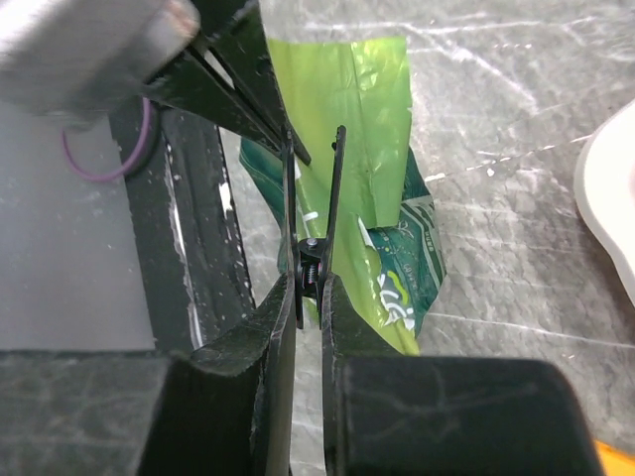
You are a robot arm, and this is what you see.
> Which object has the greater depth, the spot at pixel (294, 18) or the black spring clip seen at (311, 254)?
The more distant is the spot at pixel (294, 18).
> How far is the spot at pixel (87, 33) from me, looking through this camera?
It's roughly 8 centimeters from the lens.
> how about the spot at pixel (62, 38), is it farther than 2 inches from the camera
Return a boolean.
True
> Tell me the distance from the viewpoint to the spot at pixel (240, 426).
Close to 5 centimeters.
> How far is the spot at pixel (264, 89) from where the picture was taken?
Maybe 18 centimeters.
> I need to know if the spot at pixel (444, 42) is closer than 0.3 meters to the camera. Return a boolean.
False
